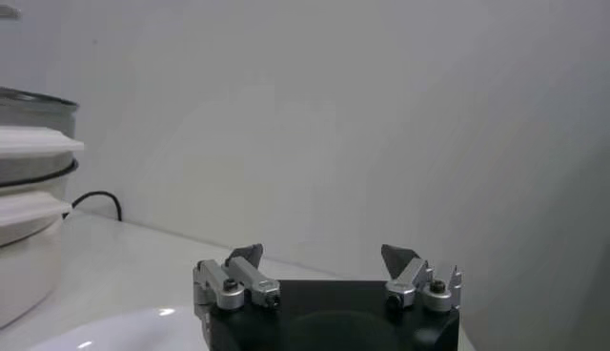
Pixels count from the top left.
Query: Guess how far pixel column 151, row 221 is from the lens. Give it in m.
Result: About 0.602 m.
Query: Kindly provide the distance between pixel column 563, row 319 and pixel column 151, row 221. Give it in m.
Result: About 0.740 m.
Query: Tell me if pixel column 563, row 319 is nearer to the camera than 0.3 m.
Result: No.
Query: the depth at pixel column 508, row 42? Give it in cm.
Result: About 45.4 cm.
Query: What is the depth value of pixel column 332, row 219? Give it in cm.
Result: About 53.9 cm.
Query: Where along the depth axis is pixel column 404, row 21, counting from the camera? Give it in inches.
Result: About 18.7 in.
